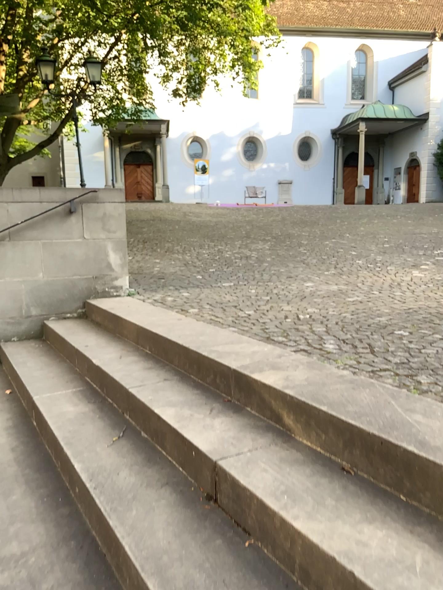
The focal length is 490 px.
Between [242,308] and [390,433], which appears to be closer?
[390,433]

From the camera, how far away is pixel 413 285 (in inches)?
158

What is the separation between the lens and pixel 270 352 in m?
2.18

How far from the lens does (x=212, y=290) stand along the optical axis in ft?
13.0

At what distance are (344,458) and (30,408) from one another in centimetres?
197

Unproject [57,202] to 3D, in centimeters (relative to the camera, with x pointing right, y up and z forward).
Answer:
(-132, 70, 402)

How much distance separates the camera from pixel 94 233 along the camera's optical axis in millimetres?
4141

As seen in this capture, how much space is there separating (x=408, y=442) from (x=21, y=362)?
2.64 m

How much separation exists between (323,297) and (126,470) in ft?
7.49

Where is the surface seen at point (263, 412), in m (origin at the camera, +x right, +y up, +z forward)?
(0.17, -0.48, 1.92)

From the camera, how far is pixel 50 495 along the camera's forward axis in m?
1.95

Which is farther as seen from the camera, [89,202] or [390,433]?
[89,202]

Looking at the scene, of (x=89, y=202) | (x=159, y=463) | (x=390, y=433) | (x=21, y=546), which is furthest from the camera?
(x=89, y=202)

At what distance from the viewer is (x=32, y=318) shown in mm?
4008

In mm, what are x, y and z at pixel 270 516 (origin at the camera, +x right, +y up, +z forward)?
(137, -631, 1369)

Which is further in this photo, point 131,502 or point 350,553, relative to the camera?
point 131,502

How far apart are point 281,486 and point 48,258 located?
3173 millimetres

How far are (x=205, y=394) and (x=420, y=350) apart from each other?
102 centimetres

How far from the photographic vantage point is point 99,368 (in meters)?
2.64

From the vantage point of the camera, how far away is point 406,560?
1.09m

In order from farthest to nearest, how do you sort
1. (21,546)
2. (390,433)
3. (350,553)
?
1. (21,546)
2. (390,433)
3. (350,553)

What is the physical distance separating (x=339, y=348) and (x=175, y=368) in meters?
0.84

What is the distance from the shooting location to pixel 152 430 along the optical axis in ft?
6.68
